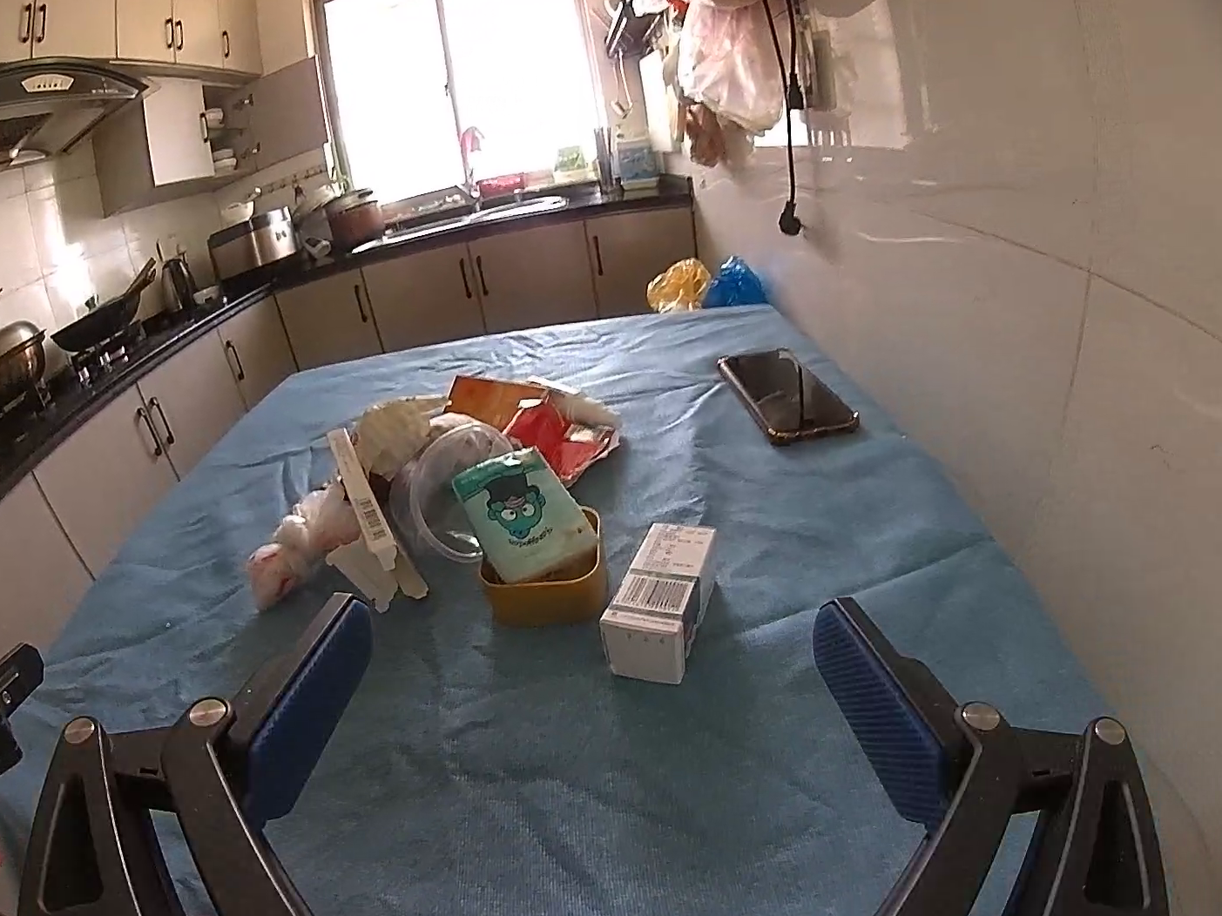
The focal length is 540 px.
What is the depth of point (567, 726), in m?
0.211
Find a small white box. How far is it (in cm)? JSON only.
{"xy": [664, 602], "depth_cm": 22.3}
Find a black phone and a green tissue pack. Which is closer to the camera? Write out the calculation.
Black phone: at (787, 397), depth ≈ 43.0 cm
Green tissue pack: at (520, 515), depth ≈ 28.0 cm
Compare the depths: 28.0 < 43.0
Closer to the camera: green tissue pack
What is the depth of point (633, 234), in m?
1.535
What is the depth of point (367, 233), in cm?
181.5
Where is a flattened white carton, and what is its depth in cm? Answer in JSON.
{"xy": [367, 515], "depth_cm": 27.6}
